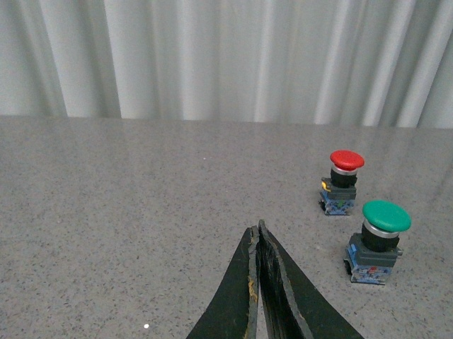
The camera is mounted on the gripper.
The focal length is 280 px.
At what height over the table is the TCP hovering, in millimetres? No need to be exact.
151 mm
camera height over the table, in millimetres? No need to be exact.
216 mm
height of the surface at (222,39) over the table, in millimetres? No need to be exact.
174 mm
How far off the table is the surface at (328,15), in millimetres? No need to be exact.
225 mm
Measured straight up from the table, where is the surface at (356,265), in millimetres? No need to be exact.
22 mm
